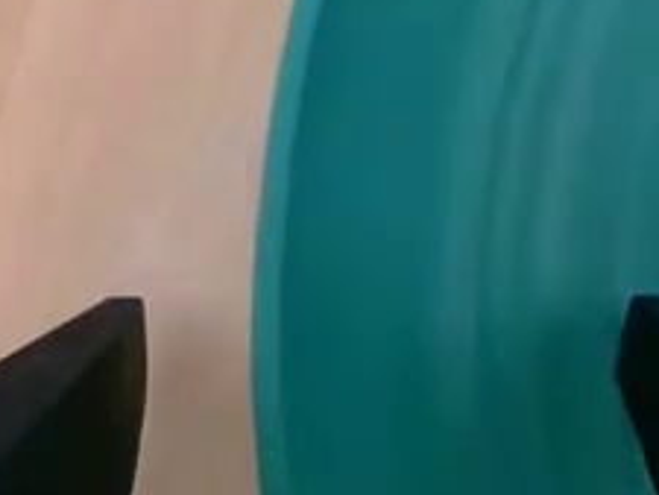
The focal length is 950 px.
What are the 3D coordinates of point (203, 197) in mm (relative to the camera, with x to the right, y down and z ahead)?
(-16, -6, 117)

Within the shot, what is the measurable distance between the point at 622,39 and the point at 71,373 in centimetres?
7.4

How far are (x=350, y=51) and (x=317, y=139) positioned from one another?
0.44 inches

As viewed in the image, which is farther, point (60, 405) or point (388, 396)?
point (388, 396)

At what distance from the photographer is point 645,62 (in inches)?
4.43

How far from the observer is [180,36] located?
0.394ft

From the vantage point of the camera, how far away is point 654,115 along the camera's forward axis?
0.112 meters

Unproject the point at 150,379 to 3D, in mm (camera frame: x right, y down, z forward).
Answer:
(-22, 16, 115)

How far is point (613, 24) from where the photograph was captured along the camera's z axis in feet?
0.370

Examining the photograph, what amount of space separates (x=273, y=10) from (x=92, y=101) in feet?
0.085

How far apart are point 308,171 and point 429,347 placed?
0.024 metres

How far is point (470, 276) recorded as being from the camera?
0.110m

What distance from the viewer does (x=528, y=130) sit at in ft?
0.367

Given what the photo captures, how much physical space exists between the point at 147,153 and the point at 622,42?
0.195ft

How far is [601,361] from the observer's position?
0.110 meters

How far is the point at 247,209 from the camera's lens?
11.7cm

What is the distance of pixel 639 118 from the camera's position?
112 millimetres

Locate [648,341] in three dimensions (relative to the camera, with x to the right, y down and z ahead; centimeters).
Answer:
(3.5, 1.0, 10.5)

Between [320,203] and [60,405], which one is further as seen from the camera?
[320,203]
